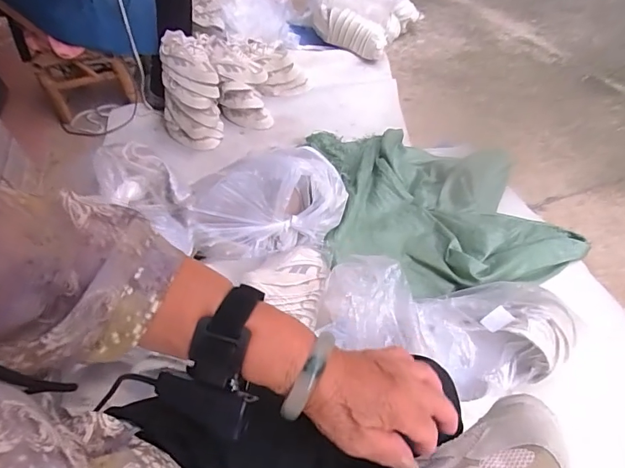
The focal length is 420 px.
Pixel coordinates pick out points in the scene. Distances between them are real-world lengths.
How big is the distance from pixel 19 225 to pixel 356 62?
1706mm

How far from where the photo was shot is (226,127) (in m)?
1.475

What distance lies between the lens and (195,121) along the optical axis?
136.0 cm

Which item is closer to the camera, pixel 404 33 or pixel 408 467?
pixel 408 467

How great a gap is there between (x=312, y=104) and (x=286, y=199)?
846 mm

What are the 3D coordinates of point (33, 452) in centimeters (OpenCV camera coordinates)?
(-11.8, 9.3, 18.8)

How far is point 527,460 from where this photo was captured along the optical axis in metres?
0.310

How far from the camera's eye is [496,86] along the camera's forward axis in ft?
5.409

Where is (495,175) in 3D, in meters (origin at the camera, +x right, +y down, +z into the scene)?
(0.538, -0.173, 1.193)

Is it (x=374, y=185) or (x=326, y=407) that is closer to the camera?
(x=326, y=407)

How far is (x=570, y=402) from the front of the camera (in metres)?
0.732

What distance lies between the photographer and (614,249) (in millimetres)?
1034

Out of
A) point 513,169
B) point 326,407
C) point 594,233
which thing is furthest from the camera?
point 513,169

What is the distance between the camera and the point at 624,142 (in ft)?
4.500

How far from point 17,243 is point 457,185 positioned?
106.5 cm

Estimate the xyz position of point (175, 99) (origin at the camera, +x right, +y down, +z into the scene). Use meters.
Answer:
(-0.428, -0.424, 1.353)

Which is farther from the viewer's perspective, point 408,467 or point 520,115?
point 520,115

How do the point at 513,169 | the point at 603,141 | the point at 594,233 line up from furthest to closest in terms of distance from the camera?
the point at 603,141, the point at 513,169, the point at 594,233

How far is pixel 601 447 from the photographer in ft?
2.290

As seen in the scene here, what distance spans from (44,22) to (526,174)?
1.556 metres

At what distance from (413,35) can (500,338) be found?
1758 millimetres

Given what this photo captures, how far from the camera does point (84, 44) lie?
55.20 inches

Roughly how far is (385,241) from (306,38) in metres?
1.370
